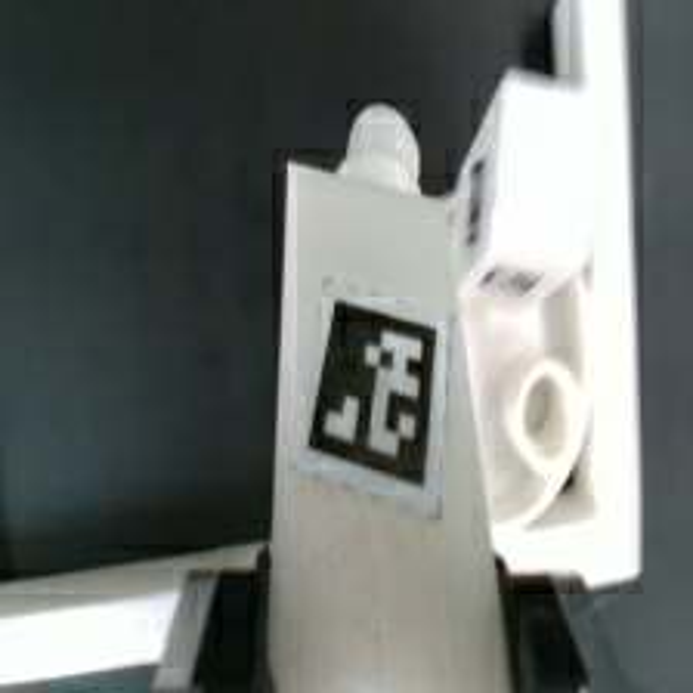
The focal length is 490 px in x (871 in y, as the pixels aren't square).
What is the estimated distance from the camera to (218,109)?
0.872ft

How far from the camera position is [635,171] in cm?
26.5

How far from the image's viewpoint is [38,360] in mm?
272

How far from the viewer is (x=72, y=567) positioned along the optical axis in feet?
0.908

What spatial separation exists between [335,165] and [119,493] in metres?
0.159

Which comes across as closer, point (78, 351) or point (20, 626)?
point (20, 626)

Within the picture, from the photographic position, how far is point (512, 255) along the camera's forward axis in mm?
193

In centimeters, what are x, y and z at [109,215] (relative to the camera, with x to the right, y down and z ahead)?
(-13.2, -3.9, 26.8)

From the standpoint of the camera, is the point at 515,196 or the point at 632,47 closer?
the point at 515,196

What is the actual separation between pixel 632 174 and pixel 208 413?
243 mm

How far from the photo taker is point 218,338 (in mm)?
272

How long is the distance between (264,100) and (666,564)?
0.268 meters

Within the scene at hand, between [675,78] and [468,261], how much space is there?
0.473 feet

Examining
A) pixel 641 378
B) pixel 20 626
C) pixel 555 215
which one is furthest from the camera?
pixel 641 378

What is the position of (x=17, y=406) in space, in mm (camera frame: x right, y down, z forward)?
(-186, 21, 273)

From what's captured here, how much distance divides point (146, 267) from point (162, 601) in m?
0.101

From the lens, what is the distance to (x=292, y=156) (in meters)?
0.267

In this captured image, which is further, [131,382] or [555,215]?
[131,382]

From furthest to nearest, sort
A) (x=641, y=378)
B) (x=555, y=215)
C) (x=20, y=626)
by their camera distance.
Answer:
(x=641, y=378) > (x=20, y=626) > (x=555, y=215)

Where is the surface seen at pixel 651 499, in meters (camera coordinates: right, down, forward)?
(0.168, 0.050, 0.275)

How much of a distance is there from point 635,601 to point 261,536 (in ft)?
0.700

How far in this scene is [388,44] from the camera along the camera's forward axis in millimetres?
263

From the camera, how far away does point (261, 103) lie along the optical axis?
0.265 m
